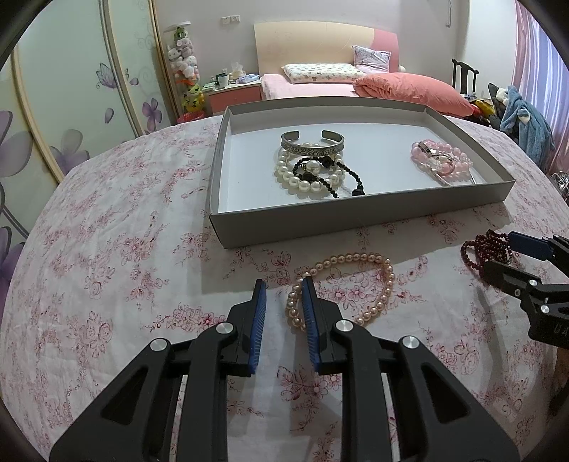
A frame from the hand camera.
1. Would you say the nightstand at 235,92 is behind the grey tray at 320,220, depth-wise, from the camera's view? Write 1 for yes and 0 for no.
1
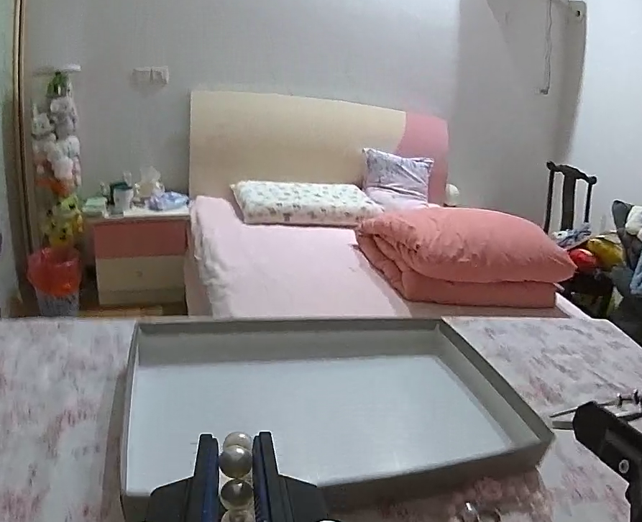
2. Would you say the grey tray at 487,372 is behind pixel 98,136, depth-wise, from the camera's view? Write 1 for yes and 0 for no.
0
